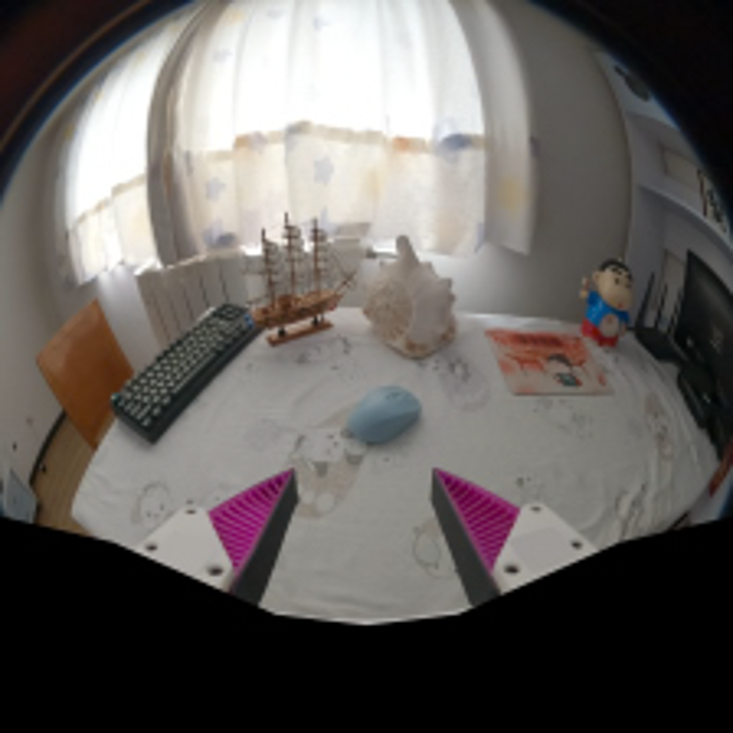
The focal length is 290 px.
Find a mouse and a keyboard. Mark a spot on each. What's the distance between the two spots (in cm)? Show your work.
Mouse: pixel (384, 413), depth ≈ 34.2 cm
Keyboard: pixel (155, 397), depth ≈ 33.8 cm
Difference across the image ≈ 33.7 cm
Depth difference = 34.2 - 33.8 = 0.4 cm
Straight-line distance = √(difference across the image² + depth difference²) = √(33.7² + 0.4²) = 33.7 cm
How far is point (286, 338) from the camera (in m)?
0.522
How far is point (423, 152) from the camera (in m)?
0.530
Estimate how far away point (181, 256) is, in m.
0.644
